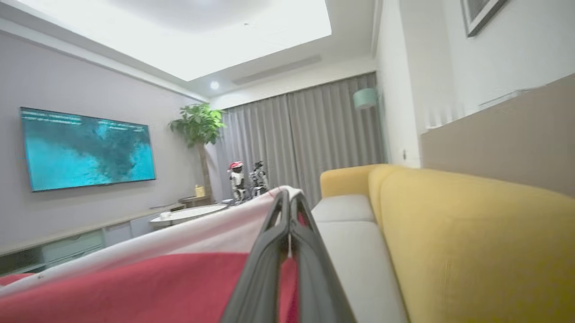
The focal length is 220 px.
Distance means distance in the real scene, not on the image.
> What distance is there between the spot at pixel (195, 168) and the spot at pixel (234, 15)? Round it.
Best guess: 231 cm.
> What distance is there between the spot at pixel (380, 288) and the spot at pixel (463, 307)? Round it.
Best guess: 37 cm.
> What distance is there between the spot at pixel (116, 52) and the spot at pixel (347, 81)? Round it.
Best guess: 312 cm.
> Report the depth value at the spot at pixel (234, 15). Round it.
Estimated at 220 cm.
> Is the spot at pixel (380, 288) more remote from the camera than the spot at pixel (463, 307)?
yes
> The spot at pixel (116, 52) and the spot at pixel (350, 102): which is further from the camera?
The spot at pixel (350, 102) is deeper.
